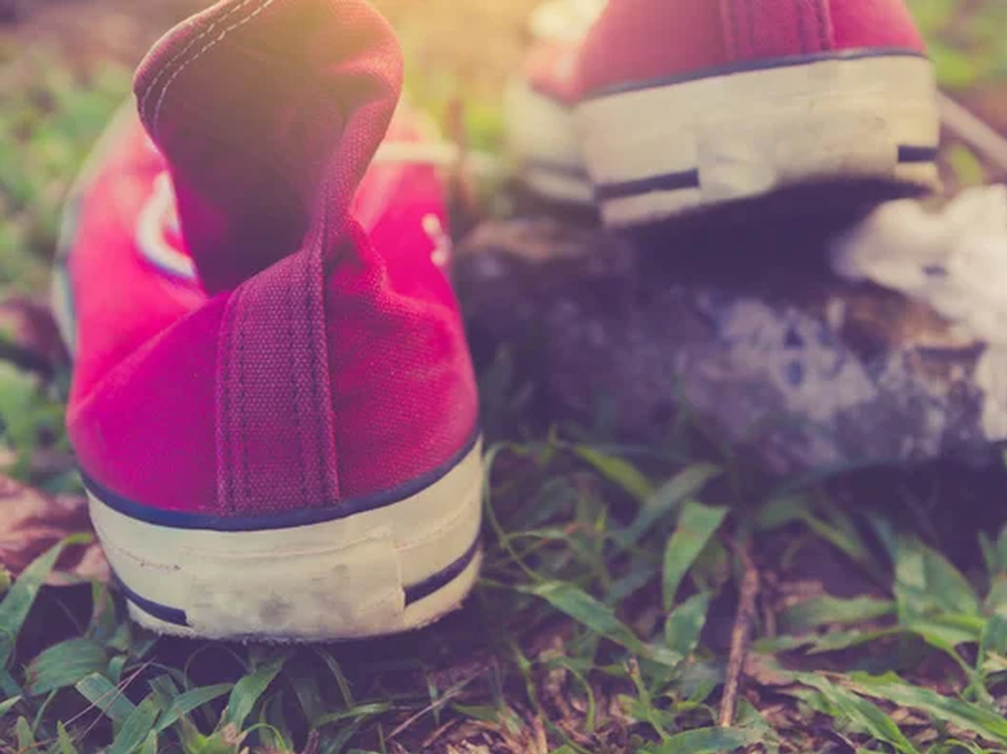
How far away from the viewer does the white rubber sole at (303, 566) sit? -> roughly 0.288 meters
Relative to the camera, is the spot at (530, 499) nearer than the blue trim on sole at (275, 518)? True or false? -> false
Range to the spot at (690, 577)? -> roughly 0.341 meters
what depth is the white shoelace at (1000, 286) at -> roughly 0.358 meters
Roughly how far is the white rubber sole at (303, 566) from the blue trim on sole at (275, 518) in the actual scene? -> roughly 0.010 meters
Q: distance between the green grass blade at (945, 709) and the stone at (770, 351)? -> roughly 0.091 meters
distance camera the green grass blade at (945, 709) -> roughly 0.308 meters
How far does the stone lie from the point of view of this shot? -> roughly 0.360 meters
